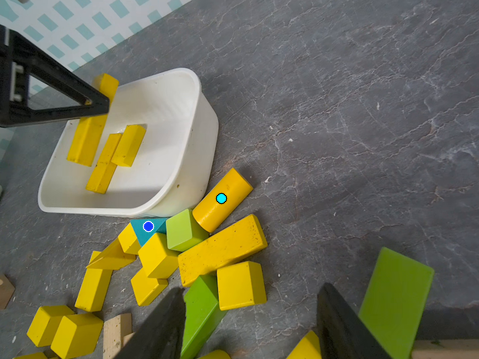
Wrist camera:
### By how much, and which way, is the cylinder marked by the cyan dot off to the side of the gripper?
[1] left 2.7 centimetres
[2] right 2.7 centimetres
1

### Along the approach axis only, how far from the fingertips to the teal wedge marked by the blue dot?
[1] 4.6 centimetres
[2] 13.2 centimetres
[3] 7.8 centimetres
2

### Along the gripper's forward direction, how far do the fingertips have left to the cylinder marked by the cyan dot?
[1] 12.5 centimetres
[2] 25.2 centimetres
1

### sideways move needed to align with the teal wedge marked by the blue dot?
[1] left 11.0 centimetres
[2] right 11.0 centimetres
1

